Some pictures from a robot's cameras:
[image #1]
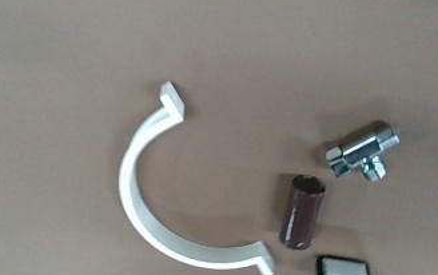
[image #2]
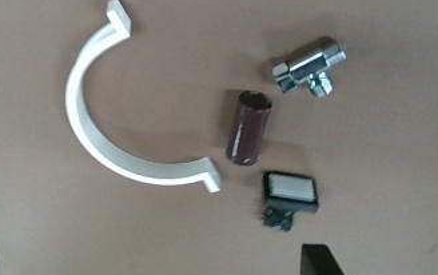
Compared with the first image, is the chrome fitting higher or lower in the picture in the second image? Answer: higher
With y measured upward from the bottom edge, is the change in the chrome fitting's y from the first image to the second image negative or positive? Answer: positive
